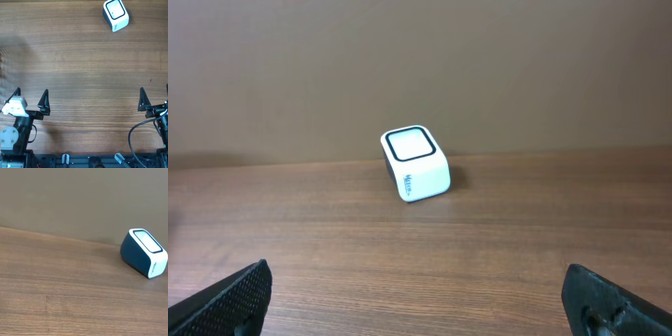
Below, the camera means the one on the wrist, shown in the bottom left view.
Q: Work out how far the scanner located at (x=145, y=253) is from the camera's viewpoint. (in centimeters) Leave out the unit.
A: 52.7
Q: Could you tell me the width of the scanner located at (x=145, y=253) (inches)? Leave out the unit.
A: 5.2
